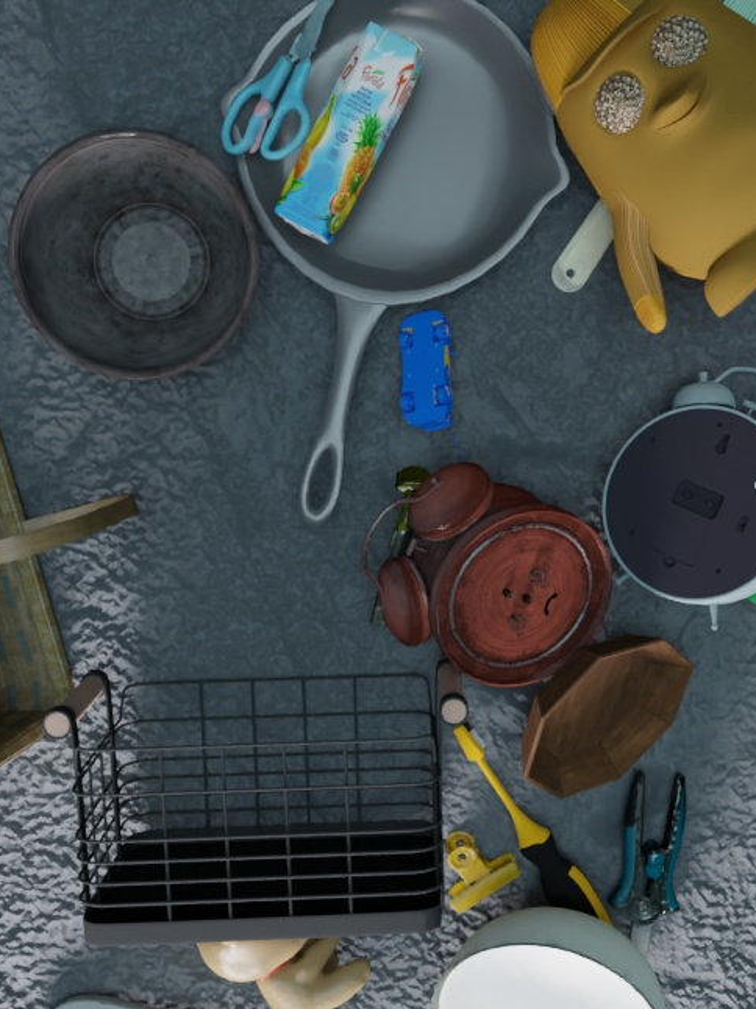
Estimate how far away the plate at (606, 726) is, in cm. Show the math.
Endpoints: (666, 641), (532, 784)
Physical size ≈ 12.6 cm
Size in the image = √((666 - 532)² + (784 - 641)²) = 196 px
Focal length ≈ 1430 px
Distance from the camera = focal length · physical size / size in the image = 1430 · 12.6 / 196 = 91.9 cm
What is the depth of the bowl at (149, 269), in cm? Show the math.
Endpoints: (9, 253), (258, 253)
Physical size ≈ 15.2 cm
Size in the image = 258 - 9 = 249 px
Distance from the camera = focal length · physical size / size in the image = 1430 · 15.2 / 249 = 87.3 cm
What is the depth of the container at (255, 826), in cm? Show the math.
Endpoints: (74, 802), (441, 802)
Physical size ≈ 22.4 cm
Size in the image = 441 - 74 = 367 px
Distance from the camera = focal length · physical size / size in the image = 1430 · 22.4 / 367 = 87.3 cm
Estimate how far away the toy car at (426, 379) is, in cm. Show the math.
Endpoints: (427, 309), (429, 434)
Physical size ≈ 8.1 cm
Size in the image = √((429 - 427)² + (434 - 309)²) = 125 px
Distance from the camera = focal length · physical size / size in the image = 1430 · 8.1 / 125 = 92.7 cm
